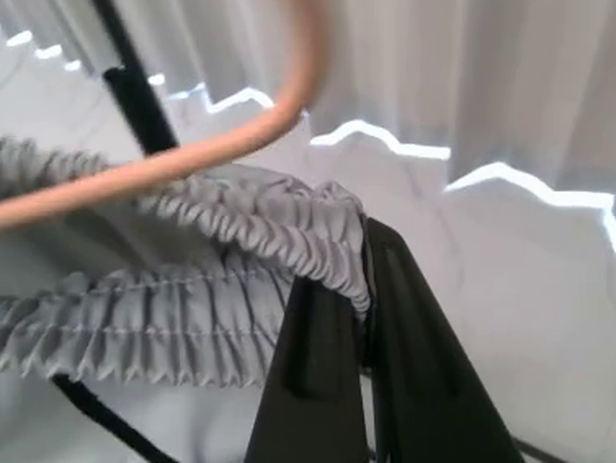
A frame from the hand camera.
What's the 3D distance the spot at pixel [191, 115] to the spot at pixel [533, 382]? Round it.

121 centimeters

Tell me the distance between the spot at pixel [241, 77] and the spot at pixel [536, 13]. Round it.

90 centimeters

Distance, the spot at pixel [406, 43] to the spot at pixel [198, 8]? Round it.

59 centimeters

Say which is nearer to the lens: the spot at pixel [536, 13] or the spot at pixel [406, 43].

The spot at pixel [536, 13]

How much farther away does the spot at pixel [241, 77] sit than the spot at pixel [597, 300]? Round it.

51 centimeters

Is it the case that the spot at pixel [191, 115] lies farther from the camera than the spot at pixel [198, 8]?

Yes

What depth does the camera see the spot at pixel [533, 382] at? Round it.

103 centimeters

